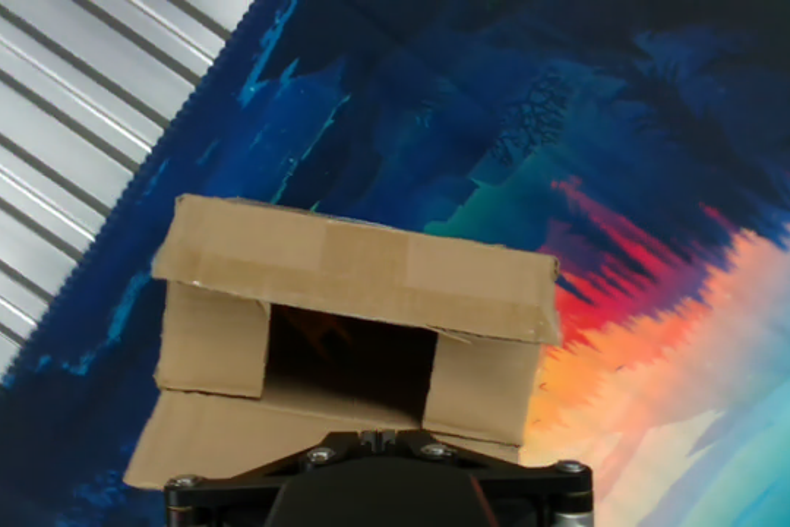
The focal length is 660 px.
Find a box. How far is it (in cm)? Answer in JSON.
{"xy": [281, 327], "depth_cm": 47.7}
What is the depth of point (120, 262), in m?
0.496
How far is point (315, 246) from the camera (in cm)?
34.5
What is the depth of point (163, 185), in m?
0.493
